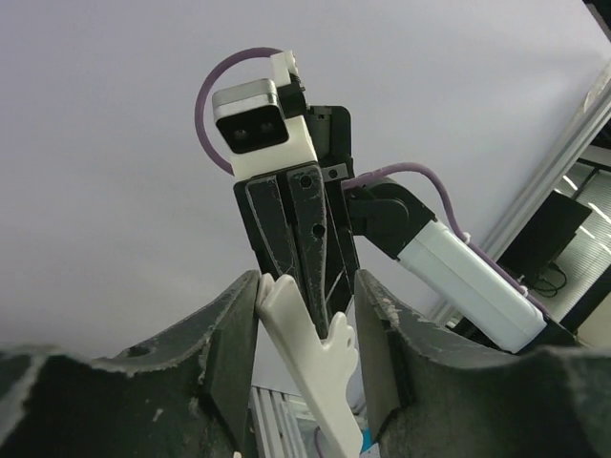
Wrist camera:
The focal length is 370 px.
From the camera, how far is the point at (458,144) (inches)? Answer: 26.6 in
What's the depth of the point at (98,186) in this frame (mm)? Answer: 513 mm
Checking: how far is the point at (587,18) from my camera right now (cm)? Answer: 65.8 cm
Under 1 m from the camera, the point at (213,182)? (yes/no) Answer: yes
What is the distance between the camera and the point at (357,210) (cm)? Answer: 31.1 cm
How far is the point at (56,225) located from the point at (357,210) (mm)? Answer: 445 mm
